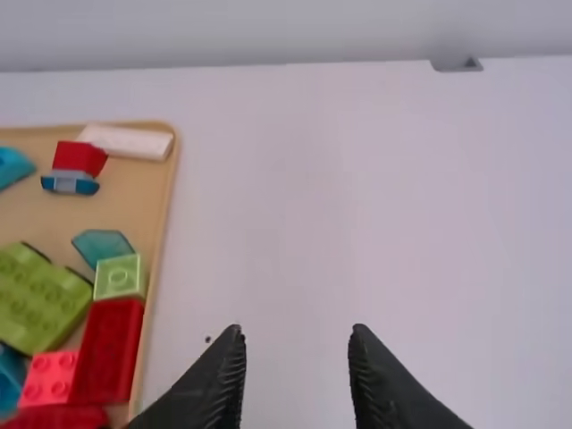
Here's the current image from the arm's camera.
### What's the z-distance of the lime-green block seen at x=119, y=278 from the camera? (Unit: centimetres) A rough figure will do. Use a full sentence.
The depth of the lime-green block seen at x=119, y=278 is 26 cm.

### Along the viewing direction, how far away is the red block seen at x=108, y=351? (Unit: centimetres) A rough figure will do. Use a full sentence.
The z-distance from the camera to the red block seen at x=108, y=351 is 23 cm.

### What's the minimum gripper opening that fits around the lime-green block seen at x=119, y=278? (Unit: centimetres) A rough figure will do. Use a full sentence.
The physical width of the lime-green block seen at x=119, y=278 comes out to 3 cm.

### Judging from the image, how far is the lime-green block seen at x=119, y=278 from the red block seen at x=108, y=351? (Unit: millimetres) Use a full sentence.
The vector from the lime-green block seen at x=119, y=278 to the red block seen at x=108, y=351 has a length of 53 mm.

